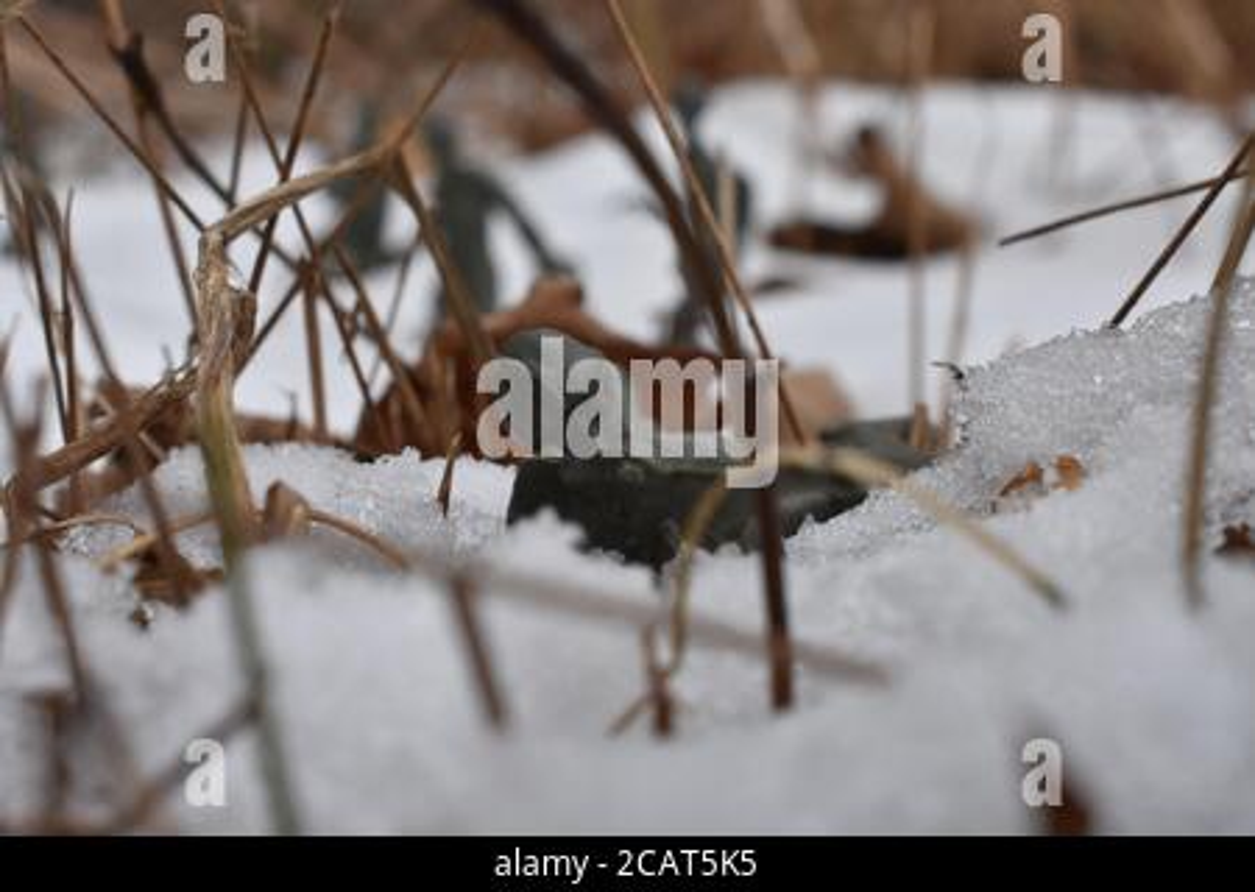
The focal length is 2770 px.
Question: Quick question, how long is the green toy soldier figure at column 709, row 182?
Answer: 53mm end to end.

Question: Let me know the depth of the green plastic figure at column 475, row 216.
Answer: That's 610mm.

Question: Is the brown twig at column 1183, row 232 or the green toy soldier figure at column 709, row 182 the nearer one?
Answer: The brown twig is nearer the lens.

